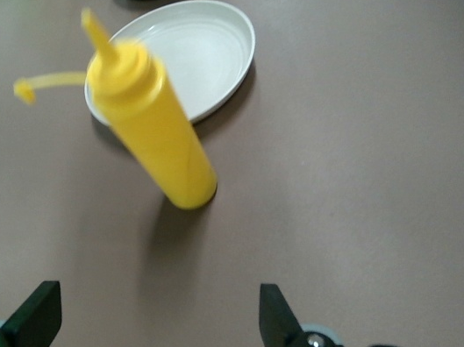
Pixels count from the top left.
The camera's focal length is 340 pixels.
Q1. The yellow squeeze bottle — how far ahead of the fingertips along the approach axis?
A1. 13 millimetres

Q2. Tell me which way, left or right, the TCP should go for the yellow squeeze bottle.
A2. left

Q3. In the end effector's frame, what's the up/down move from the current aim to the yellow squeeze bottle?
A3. up: 94 millimetres

